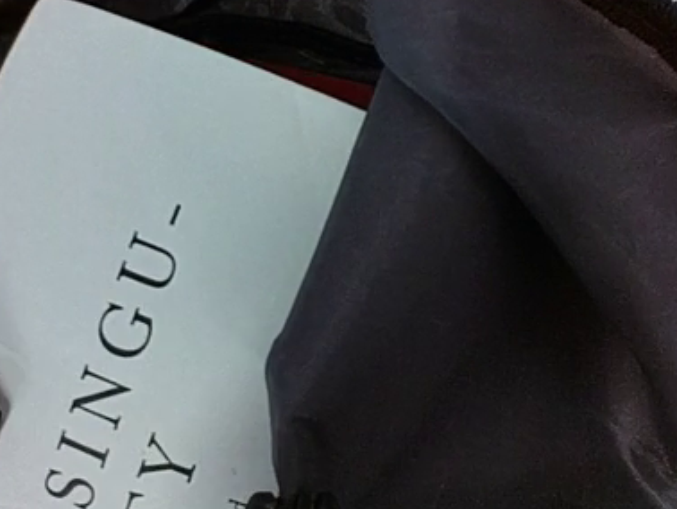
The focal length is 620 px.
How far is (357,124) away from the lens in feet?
0.483

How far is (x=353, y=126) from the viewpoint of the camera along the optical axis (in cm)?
14.7

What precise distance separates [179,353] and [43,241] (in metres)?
0.040

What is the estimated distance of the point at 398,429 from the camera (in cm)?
14.0

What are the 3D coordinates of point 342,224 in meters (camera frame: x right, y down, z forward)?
(0.001, -0.007, 0.138)

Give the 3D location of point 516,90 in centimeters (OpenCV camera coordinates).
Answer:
(4.0, -3.6, 13.0)

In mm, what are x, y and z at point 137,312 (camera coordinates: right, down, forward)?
(-44, 13, 131)

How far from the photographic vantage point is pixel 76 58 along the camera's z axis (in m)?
0.132

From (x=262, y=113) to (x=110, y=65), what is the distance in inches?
1.52

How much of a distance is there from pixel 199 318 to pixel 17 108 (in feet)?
0.214

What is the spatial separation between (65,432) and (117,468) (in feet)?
0.046

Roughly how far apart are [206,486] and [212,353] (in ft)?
0.098

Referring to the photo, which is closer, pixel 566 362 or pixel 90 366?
pixel 90 366

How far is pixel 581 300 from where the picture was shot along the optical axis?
15.2cm

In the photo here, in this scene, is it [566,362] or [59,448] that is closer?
[59,448]

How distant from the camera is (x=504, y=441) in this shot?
0.147 m

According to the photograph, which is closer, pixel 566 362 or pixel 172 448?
pixel 172 448

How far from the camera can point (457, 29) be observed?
130 millimetres

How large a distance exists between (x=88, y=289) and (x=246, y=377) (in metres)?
0.040

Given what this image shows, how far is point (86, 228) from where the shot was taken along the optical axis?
0.429 ft

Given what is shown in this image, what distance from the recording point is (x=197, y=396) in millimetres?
131
